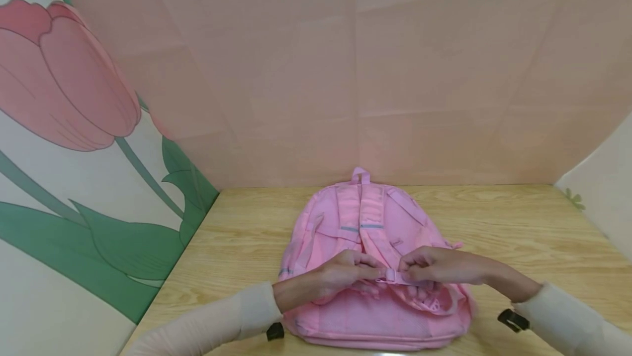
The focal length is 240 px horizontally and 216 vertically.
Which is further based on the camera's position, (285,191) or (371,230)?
(285,191)

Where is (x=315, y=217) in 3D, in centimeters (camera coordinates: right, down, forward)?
(-0.2, 11.6, 62.4)

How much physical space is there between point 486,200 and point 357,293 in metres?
0.47

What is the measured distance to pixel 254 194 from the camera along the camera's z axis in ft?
2.62

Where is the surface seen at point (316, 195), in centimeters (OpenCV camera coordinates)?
(0.2, 5.8, 68.8)

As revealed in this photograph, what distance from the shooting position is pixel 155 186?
566 mm

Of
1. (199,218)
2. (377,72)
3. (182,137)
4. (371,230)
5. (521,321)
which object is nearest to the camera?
(521,321)

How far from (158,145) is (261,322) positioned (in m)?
0.51

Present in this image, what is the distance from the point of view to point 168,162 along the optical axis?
2.003 feet

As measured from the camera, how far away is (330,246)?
1.787ft

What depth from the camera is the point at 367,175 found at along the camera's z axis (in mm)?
702

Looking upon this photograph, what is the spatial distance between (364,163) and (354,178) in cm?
5.5

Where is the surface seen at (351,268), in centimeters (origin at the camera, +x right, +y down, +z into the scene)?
(5.7, 16.4, 38.9)

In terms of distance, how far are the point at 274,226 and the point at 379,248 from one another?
307 millimetres

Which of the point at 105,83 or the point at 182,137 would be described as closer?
the point at 105,83

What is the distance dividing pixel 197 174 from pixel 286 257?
0.42 m

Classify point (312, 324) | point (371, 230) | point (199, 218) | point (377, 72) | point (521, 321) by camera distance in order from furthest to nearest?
point (199, 218) > point (371, 230) > point (377, 72) > point (312, 324) > point (521, 321)

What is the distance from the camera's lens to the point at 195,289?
0.54 m

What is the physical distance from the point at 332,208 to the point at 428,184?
1.016 ft

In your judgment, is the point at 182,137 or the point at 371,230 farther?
the point at 182,137

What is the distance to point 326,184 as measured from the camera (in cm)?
78.6

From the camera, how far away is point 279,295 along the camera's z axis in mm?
354

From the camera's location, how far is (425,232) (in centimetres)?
56.2
